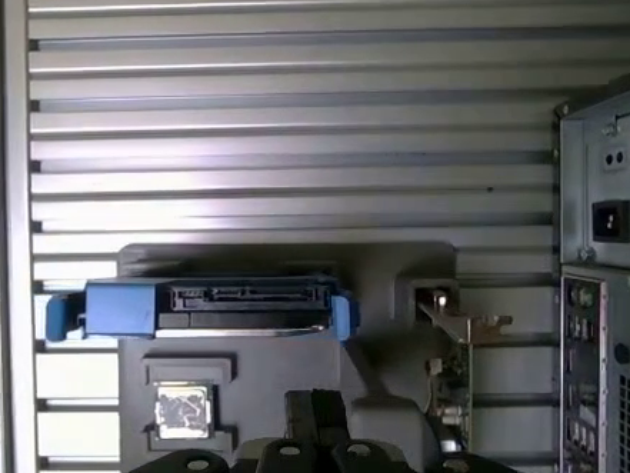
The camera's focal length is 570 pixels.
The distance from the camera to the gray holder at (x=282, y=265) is 36.7 cm.
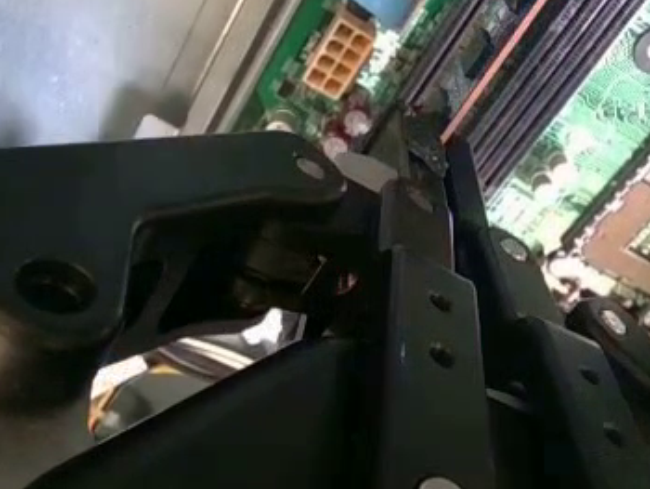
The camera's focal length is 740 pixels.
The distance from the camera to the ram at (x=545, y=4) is 16.2 cm.
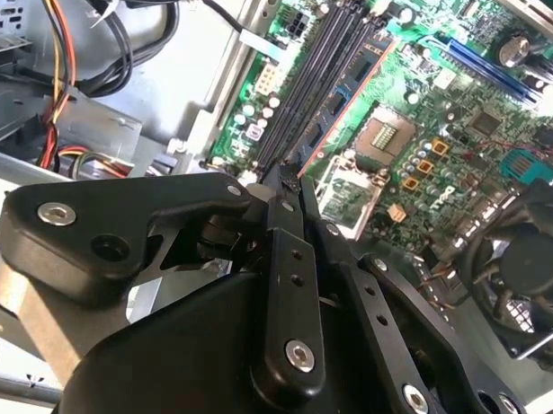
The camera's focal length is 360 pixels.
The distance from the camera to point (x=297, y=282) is 8.6 cm.
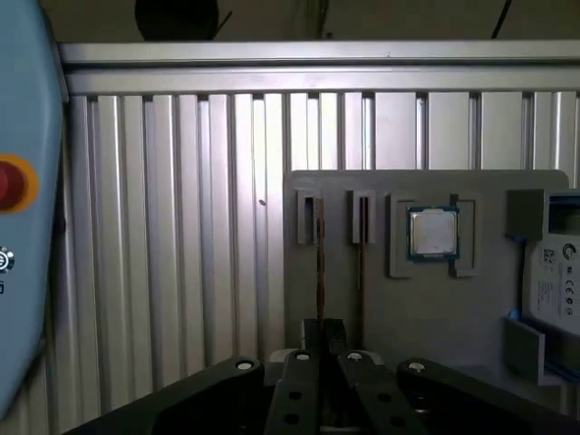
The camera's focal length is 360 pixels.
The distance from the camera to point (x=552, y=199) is 22.1 cm.
